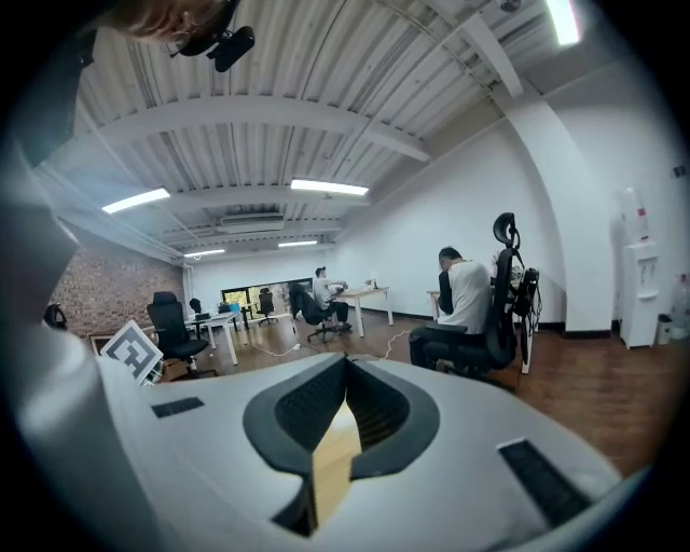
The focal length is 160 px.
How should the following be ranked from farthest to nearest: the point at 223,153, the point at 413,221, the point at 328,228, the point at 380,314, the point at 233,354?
the point at 328,228 > the point at 380,314 > the point at 413,221 > the point at 233,354 > the point at 223,153

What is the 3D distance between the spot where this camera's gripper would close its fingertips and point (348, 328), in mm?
3354

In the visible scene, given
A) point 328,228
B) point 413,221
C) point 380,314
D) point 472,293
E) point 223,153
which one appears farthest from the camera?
point 328,228

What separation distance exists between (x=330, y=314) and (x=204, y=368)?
2.311 metres

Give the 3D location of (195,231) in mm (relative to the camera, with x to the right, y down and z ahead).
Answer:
(-3753, -1092, 3221)

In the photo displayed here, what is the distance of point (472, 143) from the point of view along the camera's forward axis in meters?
1.537

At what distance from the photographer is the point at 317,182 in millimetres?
2027

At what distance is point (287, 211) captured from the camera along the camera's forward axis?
392.9cm

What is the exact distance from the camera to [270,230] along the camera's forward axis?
14.713 ft

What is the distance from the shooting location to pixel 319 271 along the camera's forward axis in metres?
3.012

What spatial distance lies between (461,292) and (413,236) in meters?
2.149

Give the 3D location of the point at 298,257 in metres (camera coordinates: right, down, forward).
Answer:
(-1.550, -0.580, 5.346)

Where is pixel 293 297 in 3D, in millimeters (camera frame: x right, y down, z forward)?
(-828, 370, 2597)

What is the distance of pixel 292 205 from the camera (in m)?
3.668

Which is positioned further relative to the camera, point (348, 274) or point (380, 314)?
point (348, 274)

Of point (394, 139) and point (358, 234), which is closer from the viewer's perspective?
point (394, 139)

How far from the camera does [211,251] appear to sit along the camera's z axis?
12.825ft

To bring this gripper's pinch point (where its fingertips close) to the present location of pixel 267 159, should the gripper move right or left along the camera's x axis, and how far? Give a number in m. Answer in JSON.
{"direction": "left", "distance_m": 1.139}

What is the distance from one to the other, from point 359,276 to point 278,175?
3.302 metres

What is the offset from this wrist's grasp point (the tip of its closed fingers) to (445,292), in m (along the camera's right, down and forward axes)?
(0.746, 0.080, 0.972)

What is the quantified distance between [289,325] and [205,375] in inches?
110.78

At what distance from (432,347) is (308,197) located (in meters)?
3.168

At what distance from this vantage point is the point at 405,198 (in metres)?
2.853

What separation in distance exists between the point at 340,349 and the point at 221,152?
130.27 inches

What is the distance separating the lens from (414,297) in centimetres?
308.6

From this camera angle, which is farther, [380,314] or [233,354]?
[380,314]

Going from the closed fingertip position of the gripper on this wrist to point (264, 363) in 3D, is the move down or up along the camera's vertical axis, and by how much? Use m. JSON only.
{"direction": "down", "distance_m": 1.256}
